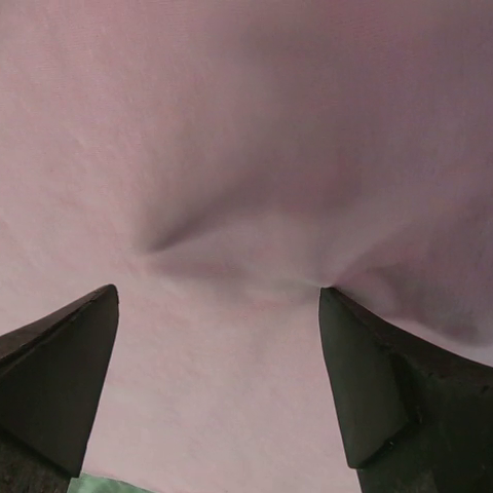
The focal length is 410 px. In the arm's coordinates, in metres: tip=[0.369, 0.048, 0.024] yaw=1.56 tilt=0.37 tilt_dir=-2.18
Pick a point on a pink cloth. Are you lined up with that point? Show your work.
Pink cloth: pixel (221, 159)
Where the gripper would land: (227, 273)
Offset right in the image ≈ -0.001 m
Offset up in the image ≈ 0.049 m
Image right, in the arm's axes = (cos(yaw), sin(yaw)) = (cos(1.56), sin(1.56)) = (0.011, 1.000)
Image up, in the arm's axes = (-sin(yaw), cos(yaw)) = (-1.000, 0.011)
Move = offset right * image right + offset up * image up = -0.001 * (0.011, 1.000) + 0.049 * (-1.000, 0.011) = (-0.049, 0.000) m
Goal = tip + move = (0.369, 0.048) + (-0.049, 0.000) = (0.320, 0.048) m
Distance to move = sqrt((-0.049)^2 + 0.000^2) = 0.049 m
Lined up (within 0.02 m)? 0.049 >= 0.02, so no
